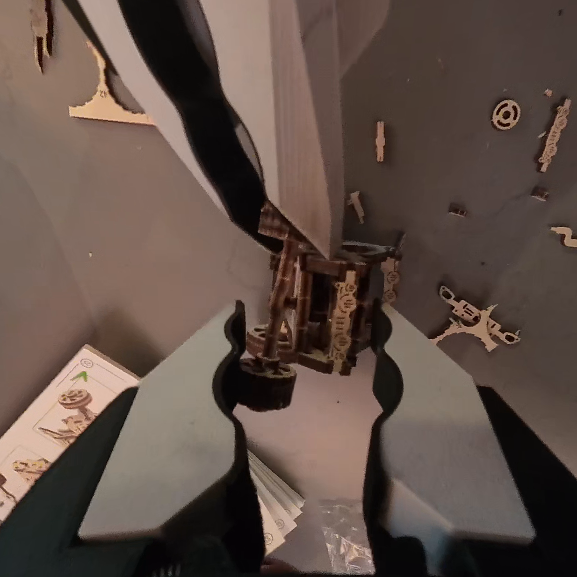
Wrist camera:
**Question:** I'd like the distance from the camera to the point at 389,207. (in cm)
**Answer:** 21.0 centimeters.

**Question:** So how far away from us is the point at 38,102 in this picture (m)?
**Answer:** 0.224 meters, roughly.

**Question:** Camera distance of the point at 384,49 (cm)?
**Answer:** Estimated at 20.0 centimeters.

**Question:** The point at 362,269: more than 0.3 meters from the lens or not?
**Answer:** no

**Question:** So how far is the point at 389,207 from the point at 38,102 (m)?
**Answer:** It comes to 0.194 meters.

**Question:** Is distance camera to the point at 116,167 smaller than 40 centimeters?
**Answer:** yes

